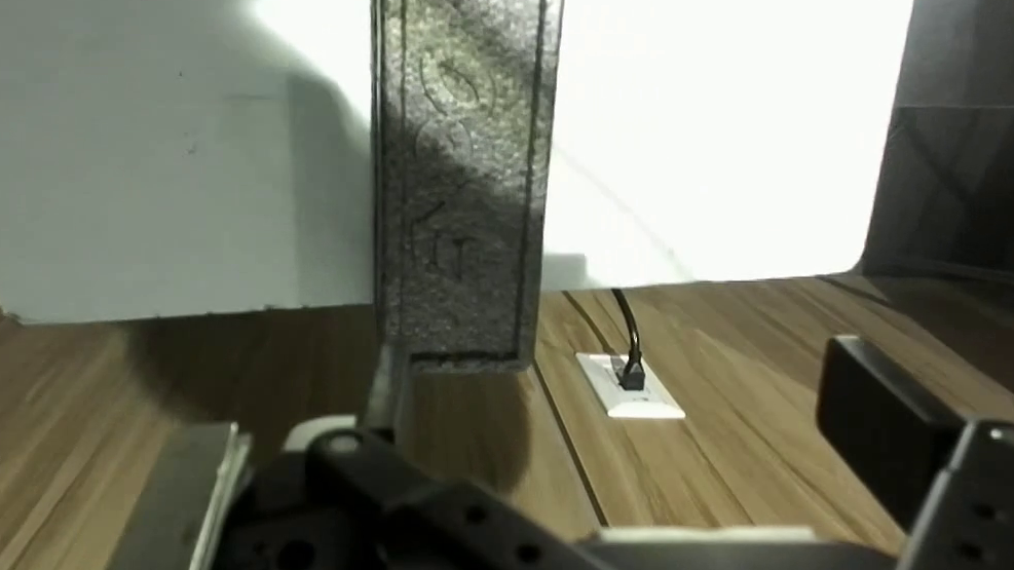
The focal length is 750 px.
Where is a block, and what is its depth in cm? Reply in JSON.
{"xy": [464, 154], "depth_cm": 22.8}
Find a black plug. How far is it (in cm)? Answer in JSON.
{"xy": [631, 376], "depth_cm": 82.8}
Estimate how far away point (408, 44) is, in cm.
21.8
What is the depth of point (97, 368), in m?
0.806
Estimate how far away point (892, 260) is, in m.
1.291
